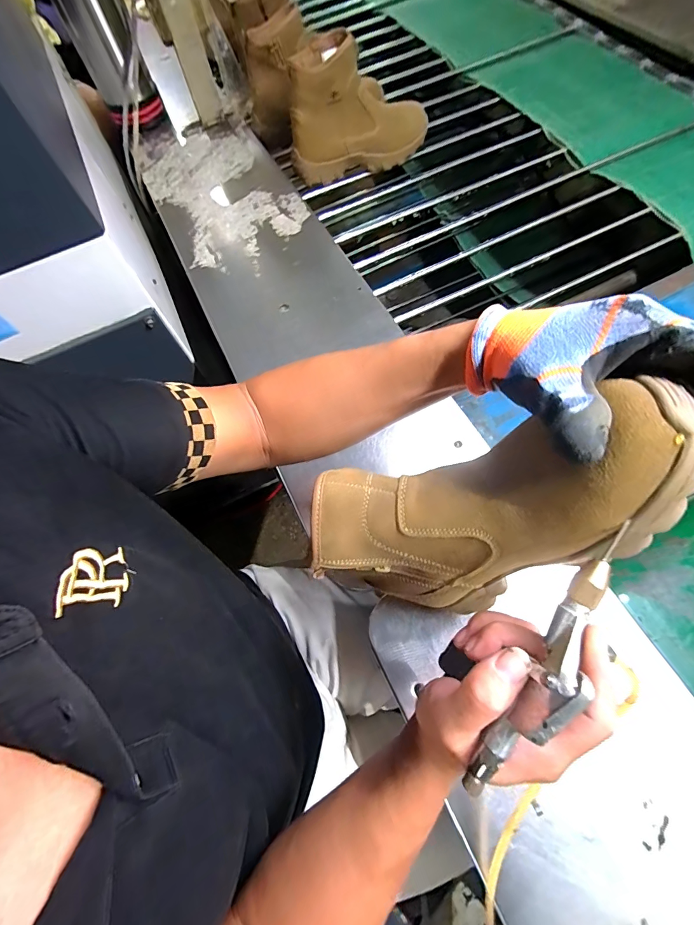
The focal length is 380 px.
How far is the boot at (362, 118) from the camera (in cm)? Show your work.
Endpoints: (337, 28), (337, 179)
Physical size ≈ 26.7 cm
Apparent size = 179 - 28 = 151 px
Depth = focal length · physical size / apparent size = 380 · 26.7 / 151 = 67.2 cm
